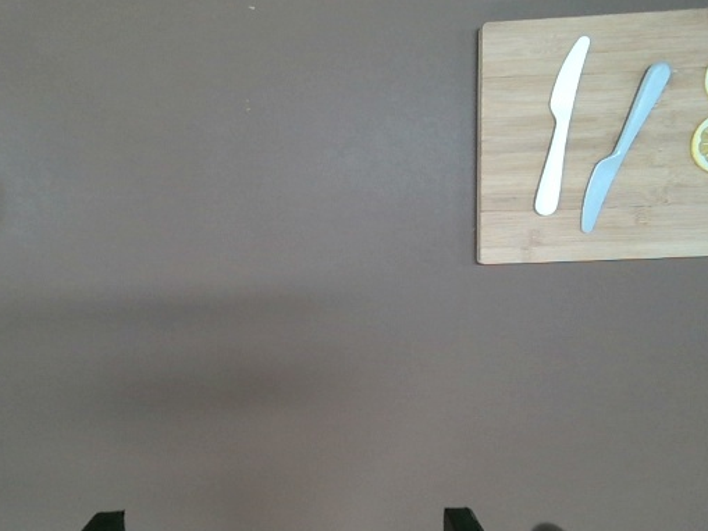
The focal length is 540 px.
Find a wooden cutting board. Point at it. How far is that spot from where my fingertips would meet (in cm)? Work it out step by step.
Where the fingertips would meet: at (285, 517), depth ≈ 16.4 cm
Wooden cutting board: at (668, 209), depth ≈ 55.8 cm
Forward = object depth − fingertip depth = 55.8 − 16.4 = 39.4 cm
Right of the fingertips ≈ 37.5 cm
Down from the fingertips ≈ -17.8 cm
Distance = √(forward² + right² + down²) = √(39.4² + 37.5² + (-17.8)²) = 57.2 cm
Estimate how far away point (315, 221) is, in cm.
58.2
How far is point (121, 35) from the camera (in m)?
0.552
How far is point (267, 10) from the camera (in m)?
0.542
